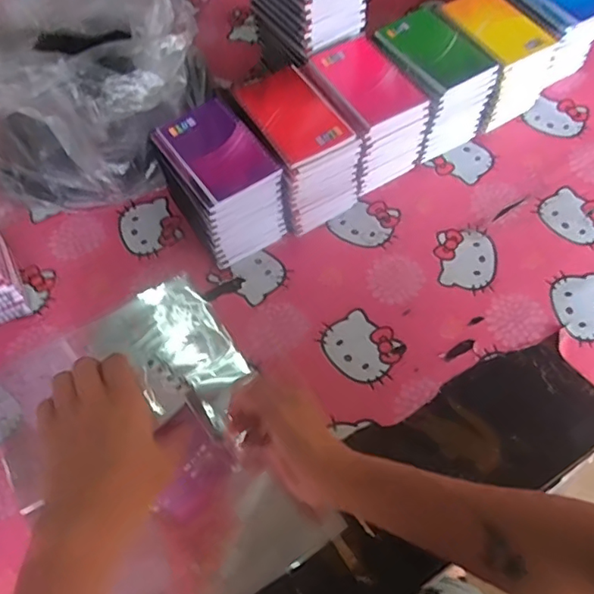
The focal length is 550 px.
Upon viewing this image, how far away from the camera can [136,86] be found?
1.774 ft

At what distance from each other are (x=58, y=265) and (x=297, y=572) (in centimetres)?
43.9

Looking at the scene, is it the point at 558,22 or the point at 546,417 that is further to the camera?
the point at 558,22

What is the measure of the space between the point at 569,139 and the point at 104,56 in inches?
23.28

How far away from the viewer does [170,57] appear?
0.562 metres

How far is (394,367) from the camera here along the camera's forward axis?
591 millimetres

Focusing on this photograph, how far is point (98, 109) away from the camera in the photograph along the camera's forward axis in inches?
21.23

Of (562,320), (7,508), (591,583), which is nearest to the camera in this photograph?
(591,583)

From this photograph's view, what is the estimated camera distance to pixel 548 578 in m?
0.385

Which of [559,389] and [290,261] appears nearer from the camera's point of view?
[559,389]

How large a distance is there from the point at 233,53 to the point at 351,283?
435 millimetres

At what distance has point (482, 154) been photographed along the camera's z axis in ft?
2.392

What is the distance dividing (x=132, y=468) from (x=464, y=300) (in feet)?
1.345

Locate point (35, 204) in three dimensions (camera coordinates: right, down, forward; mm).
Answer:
(-327, -116, 691)

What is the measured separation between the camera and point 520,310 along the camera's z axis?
0.621 m

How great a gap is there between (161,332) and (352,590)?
32.1 centimetres

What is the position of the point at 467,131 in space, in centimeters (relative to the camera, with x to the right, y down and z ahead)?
(22.2, -21.5, 72.0)

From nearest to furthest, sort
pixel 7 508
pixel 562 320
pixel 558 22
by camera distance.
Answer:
pixel 7 508 < pixel 562 320 < pixel 558 22

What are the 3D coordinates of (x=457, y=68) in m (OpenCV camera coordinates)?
(0.187, -0.266, 0.645)

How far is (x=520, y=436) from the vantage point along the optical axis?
559 mm

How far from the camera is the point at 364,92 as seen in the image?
2.134 ft

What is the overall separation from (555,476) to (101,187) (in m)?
0.585
